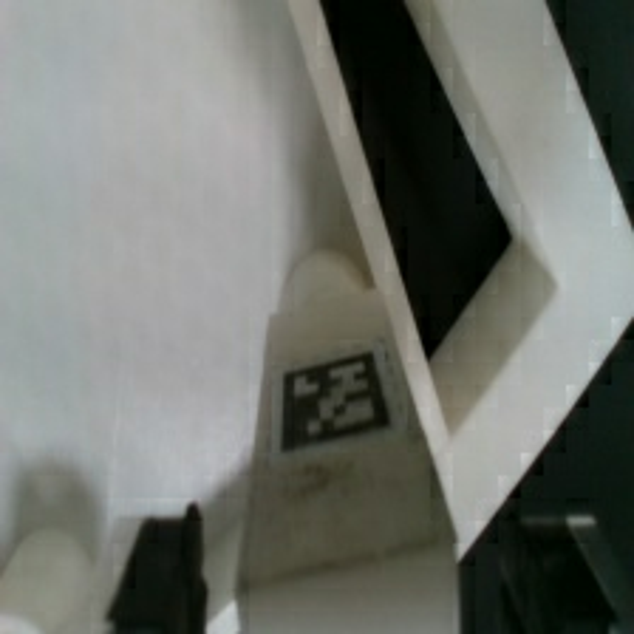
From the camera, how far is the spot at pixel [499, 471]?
About 13 cm.
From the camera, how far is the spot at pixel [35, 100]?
About 13 cm.
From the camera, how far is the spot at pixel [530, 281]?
About 12 cm.
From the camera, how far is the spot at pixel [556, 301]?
About 12 cm.
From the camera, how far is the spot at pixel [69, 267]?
About 14 cm.
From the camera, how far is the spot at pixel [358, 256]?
About 14 cm.
